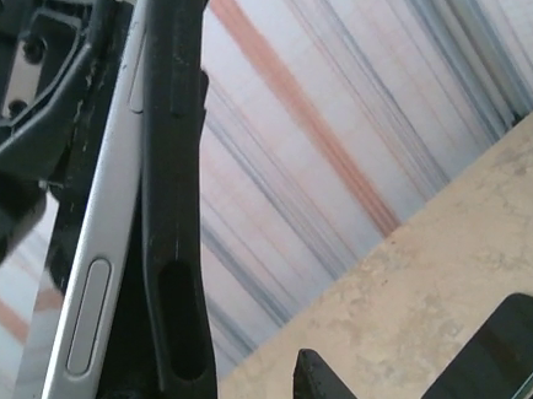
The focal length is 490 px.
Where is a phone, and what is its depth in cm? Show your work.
Pixel: (515, 346)
Edges: (471, 336), (531, 386)
Apparent span = sqrt((531 - 471)**2 + (386 - 336)**2) = 78 px
Actual span ~ 7.0 cm
Distance = focal length * actual span / apparent span = 490 * 7.0 / 78 = 44.0 cm
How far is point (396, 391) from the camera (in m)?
0.482
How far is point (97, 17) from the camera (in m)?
0.118
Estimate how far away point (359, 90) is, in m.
0.711
